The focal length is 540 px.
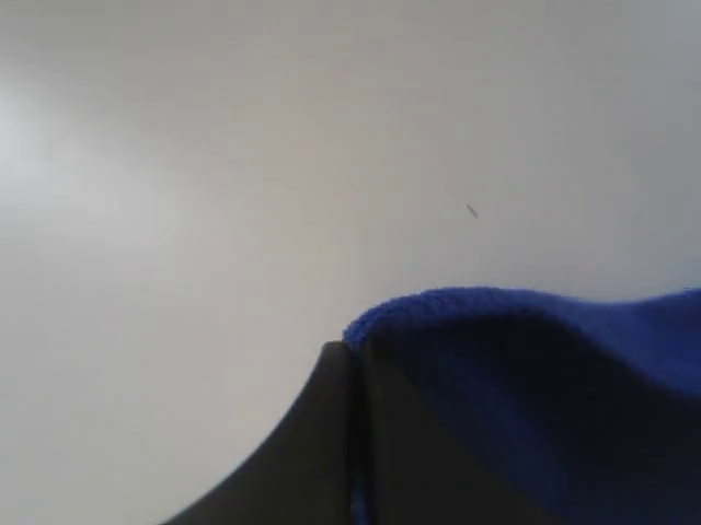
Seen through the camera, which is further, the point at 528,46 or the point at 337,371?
the point at 528,46

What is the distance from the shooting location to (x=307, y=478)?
0.069 meters

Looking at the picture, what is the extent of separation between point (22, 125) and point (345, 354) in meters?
0.281

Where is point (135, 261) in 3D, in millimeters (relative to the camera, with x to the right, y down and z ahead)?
(-103, 11, 261)

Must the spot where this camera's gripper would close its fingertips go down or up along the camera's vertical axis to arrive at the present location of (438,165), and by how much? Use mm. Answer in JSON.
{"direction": "up", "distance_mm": 64}

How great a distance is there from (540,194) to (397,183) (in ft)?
0.197

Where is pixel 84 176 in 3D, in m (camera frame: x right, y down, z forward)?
(-0.137, -0.032, 0.283)

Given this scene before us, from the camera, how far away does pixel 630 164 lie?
217 mm

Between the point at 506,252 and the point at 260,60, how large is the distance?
157 mm

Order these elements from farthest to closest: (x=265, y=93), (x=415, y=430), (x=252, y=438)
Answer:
(x=265, y=93) > (x=252, y=438) > (x=415, y=430)

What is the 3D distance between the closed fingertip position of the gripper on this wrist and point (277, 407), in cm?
11.5

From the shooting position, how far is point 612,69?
22.9 cm

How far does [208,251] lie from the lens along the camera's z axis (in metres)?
0.253

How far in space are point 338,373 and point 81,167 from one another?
24.0 centimetres

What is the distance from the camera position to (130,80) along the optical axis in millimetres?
295

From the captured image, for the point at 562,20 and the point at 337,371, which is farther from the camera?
the point at 562,20

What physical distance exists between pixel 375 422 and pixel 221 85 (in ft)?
0.763

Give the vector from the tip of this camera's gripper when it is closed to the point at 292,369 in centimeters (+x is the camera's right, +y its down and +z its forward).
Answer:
(-2.5, 2.3, 10.7)

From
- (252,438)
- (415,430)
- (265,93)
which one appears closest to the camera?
(415,430)

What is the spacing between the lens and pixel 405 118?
247 mm

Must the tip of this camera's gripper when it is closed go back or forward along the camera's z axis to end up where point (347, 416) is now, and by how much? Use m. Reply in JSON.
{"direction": "back", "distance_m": 0.030}

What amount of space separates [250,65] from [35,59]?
0.455 ft

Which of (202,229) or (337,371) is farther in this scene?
(202,229)

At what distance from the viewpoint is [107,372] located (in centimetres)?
24.7

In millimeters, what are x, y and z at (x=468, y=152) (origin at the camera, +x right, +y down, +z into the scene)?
(52, -37, 234)

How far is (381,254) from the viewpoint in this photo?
23.2cm

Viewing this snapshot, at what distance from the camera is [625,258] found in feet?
0.682
